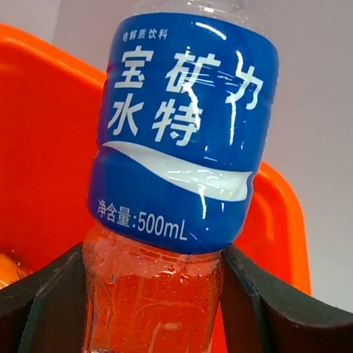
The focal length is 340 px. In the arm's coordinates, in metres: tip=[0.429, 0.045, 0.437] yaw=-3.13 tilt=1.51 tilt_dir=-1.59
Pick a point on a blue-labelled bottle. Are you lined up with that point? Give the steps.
Blue-labelled bottle: pixel (184, 144)
Where the gripper would land if lowered straight down: (156, 246)
Offset right in the image ≈ -0.019 m (measured parallel to the ground, though from here the point appears right of the landing spot)
Offset up in the image ≈ 0.002 m
Image right, in the arm's axes = (cos(yaw), sin(yaw)) = (cos(-3.13), sin(-3.13)) = (-1.000, -0.012)
Image up, in the arm's axes = (-sin(yaw), cos(yaw)) = (0.012, -1.000)
Move = offset right × image right + offset up × image up = -0.019 × (-1.000, -0.012) + 0.002 × (0.012, -1.000) = (0.019, -0.002) m
New position = tip + move = (0.429, 0.045) + (0.019, -0.002) = (0.448, 0.043) m
Distance to move = √(0.019² + (-0.002)²) = 0.019 m
Lined up (within 0.02 m)? 0.019 < 0.02, so yes
